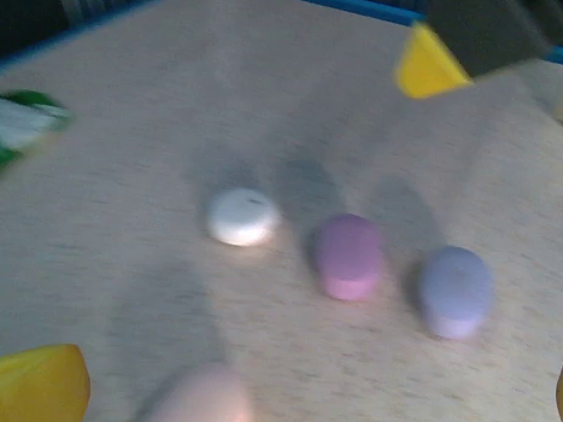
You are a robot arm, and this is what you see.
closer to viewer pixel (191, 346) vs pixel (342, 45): pixel (191, 346)
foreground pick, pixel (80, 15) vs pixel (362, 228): pixel (362, 228)
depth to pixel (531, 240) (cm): 33.5
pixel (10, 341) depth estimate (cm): 28.5
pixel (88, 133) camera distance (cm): 43.5
